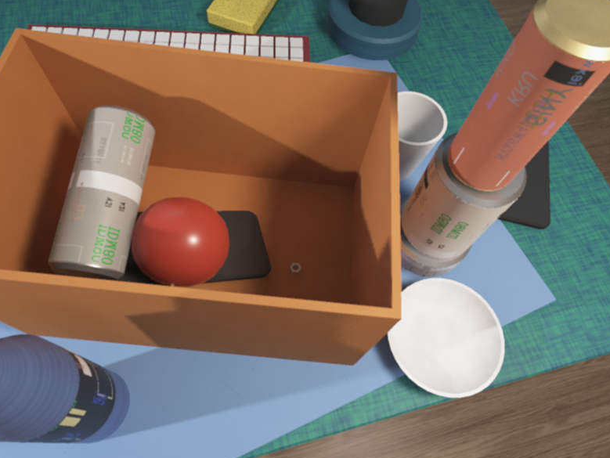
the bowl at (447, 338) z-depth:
428 mm
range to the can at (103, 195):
330 mm
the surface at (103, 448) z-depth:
369 mm
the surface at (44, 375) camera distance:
250 mm
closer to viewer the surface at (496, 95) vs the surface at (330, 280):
The surface at (496, 95)
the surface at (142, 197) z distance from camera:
473 mm
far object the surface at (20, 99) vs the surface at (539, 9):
The surface at (20, 99)
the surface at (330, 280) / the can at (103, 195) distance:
225 mm
